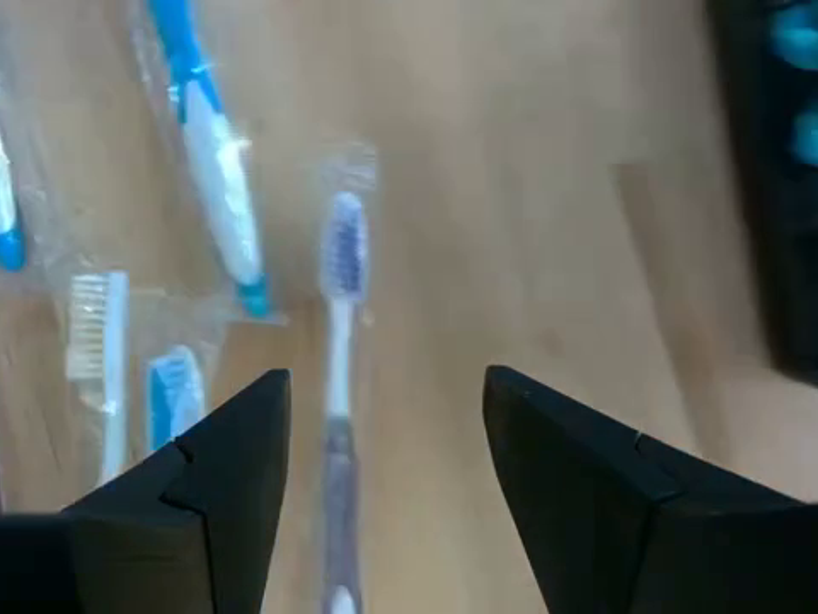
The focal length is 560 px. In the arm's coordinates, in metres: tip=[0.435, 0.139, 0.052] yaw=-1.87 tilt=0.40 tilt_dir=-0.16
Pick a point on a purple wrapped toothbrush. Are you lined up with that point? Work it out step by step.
Purple wrapped toothbrush: at (339, 341)
Spot straight below the gripper: (391, 370)
Offset right in the picture ≈ -0.015 m
Offset up in the picture ≈ 0.008 m
Picture right, in the arm's axes = (cos(yaw), sin(yaw)) = (cos(-1.87), sin(-1.87)) = (-0.295, -0.956)
Picture up, in the arm's axes = (-sin(yaw), cos(yaw)) = (0.956, -0.295)
Move = offset right × picture right + offset up × picture up = -0.015 × (-0.295, -0.956) + 0.008 × (0.956, -0.295) = (0.012, 0.012) m
Target = tip + move = (0.435, 0.139) + (0.012, 0.012) = (0.447, 0.151) m
Distance to move = √(0.012² + 0.012²) = 0.017 m
Lined up (within 0.02 m)? 0.017 < 0.02, so yes
